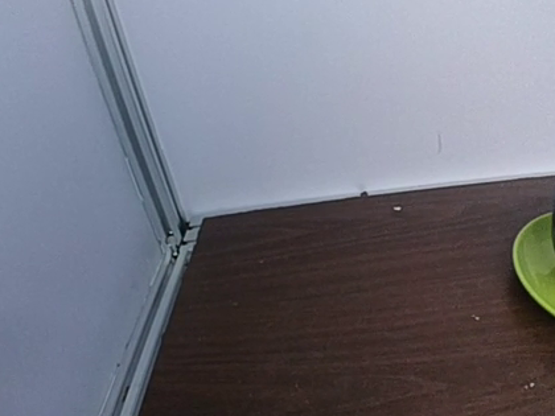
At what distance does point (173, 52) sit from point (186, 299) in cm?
24.8

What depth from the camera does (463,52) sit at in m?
0.413

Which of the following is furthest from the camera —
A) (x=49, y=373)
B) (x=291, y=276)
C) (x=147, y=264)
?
(x=147, y=264)

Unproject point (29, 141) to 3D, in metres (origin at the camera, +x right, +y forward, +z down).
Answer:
(-0.180, 0.289, -0.052)

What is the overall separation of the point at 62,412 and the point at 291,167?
0.333 metres

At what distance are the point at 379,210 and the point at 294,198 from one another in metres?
0.106

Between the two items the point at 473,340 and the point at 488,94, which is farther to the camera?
the point at 488,94

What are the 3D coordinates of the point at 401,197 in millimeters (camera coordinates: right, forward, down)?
(127, 448, -12)

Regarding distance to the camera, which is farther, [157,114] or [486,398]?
[157,114]

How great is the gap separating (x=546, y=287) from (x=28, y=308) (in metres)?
0.364

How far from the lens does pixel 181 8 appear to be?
40.8cm

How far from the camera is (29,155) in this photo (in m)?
0.288

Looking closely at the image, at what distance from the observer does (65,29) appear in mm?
356

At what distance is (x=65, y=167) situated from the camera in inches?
13.14

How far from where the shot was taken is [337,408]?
24.6 cm

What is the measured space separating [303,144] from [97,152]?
0.692 feet

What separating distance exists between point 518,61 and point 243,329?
0.385 m

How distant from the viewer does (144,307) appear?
15.74 inches

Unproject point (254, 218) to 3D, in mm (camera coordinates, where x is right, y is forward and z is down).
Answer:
(-24, 463, 11)

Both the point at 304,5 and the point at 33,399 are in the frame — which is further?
the point at 304,5

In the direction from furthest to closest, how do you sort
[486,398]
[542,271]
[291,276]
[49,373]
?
[291,276] > [542,271] > [49,373] > [486,398]

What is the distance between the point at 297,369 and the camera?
0.279m

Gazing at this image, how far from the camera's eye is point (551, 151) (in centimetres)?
45.0
